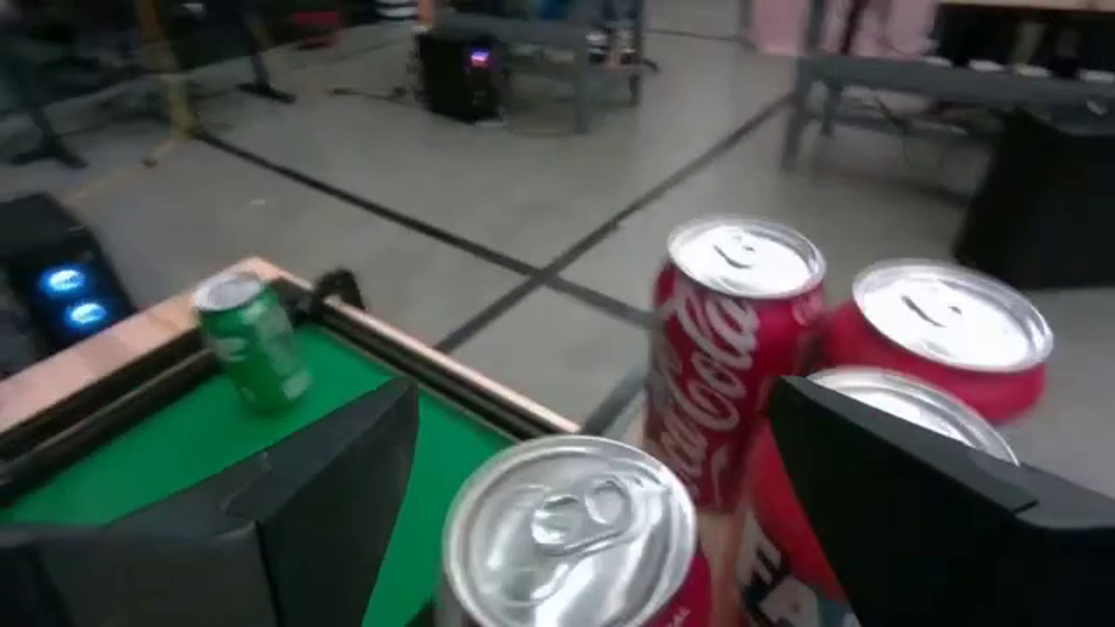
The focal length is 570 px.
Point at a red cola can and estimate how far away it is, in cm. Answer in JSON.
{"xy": [934, 323], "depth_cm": 17.6}
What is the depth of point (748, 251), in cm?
21.2
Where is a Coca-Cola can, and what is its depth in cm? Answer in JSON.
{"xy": [791, 593], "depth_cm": 14.3}
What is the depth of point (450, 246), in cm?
231.2
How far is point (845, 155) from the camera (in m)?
2.74
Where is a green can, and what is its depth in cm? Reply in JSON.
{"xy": [246, 323], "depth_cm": 46.2}
